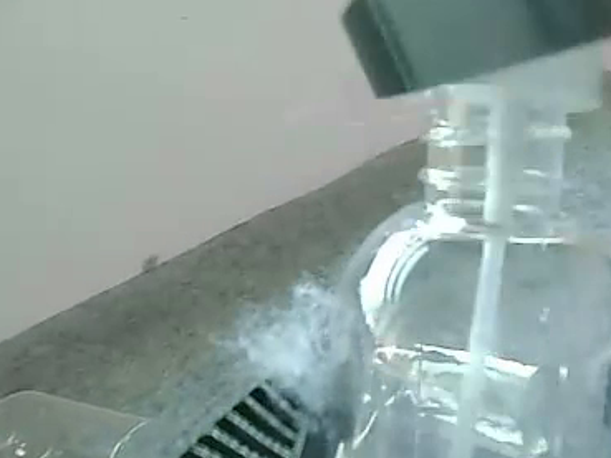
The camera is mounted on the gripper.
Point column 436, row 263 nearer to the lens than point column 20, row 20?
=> Yes
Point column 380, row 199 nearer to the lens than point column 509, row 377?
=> No
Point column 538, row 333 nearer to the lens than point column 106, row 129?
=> Yes
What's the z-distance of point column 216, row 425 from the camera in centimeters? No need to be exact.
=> 10
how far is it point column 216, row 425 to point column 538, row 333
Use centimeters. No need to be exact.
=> 5
